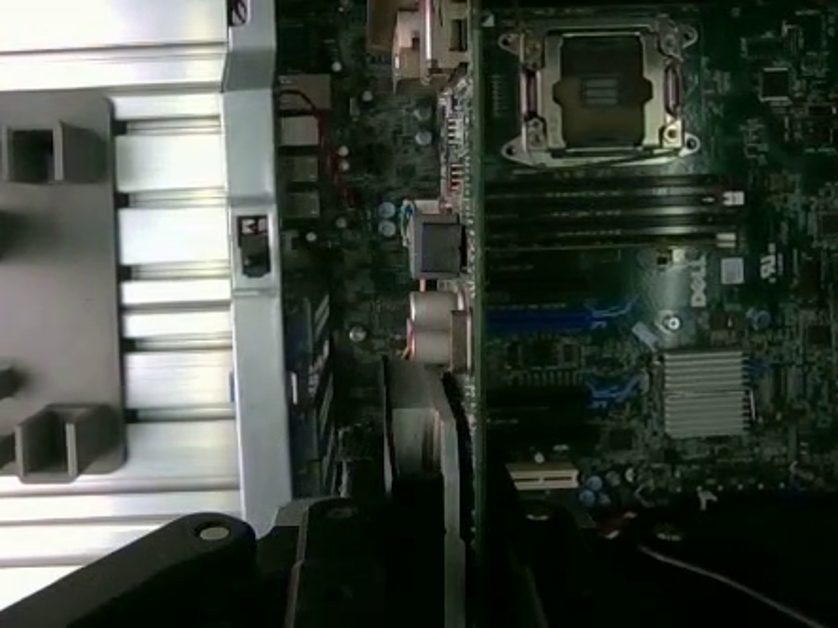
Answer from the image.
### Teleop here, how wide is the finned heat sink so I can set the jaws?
4.2 centimetres.

